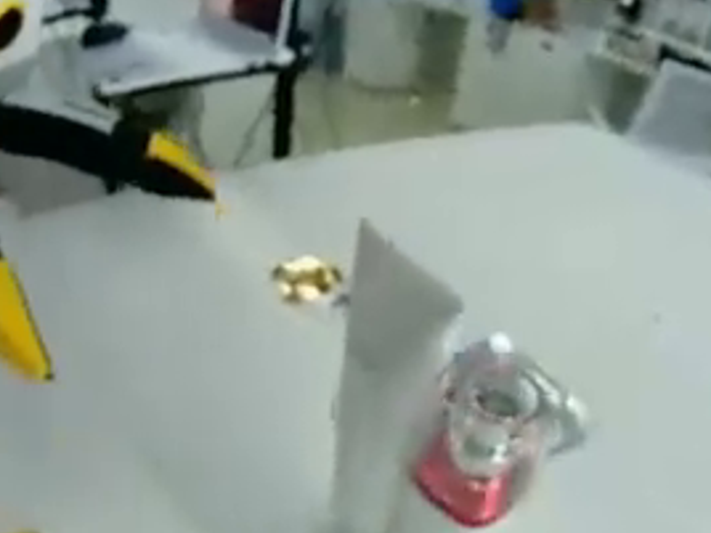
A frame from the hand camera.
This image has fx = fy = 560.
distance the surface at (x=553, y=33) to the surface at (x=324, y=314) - 2632 mm
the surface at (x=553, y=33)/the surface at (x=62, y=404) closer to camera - the surface at (x=62, y=404)
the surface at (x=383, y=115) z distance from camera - 3369 mm
